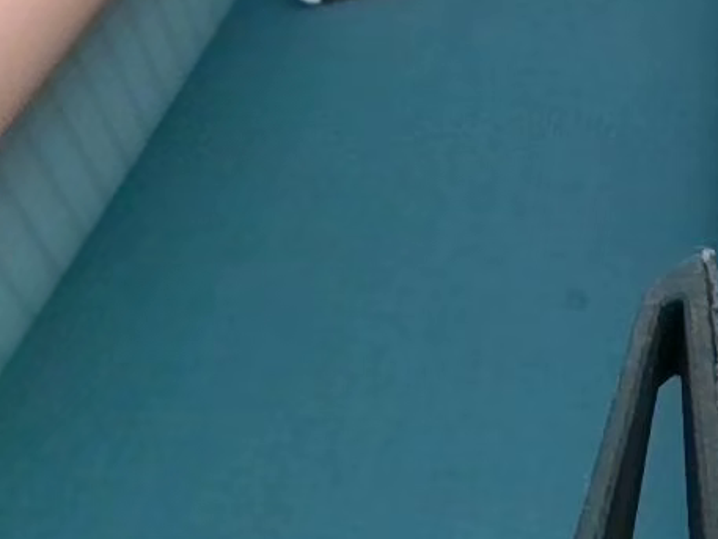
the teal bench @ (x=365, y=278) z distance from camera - 0.782 m
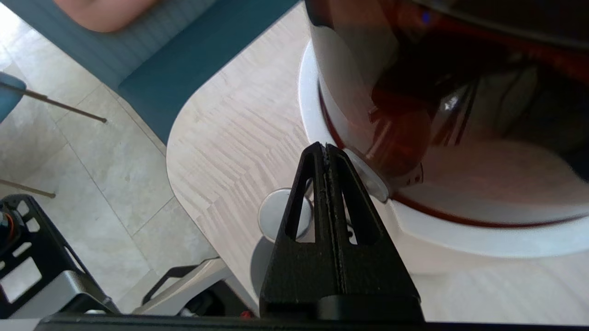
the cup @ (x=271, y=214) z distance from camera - 0.132 m
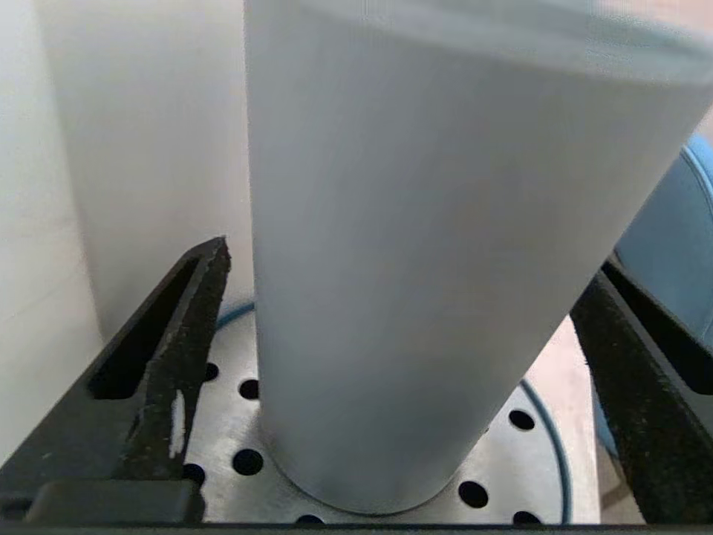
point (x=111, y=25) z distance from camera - 0.092 m
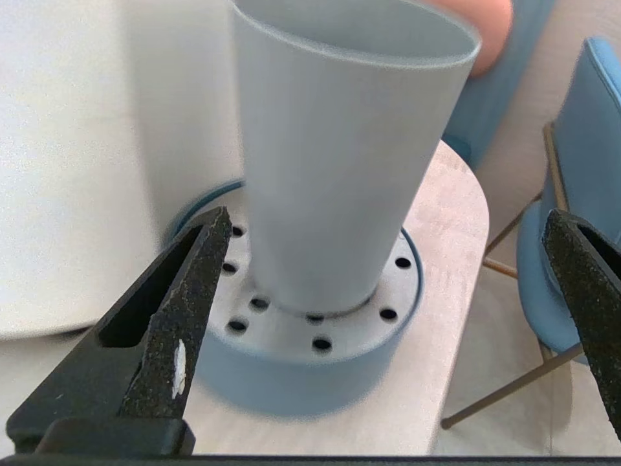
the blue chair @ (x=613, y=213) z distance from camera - 0.538 m
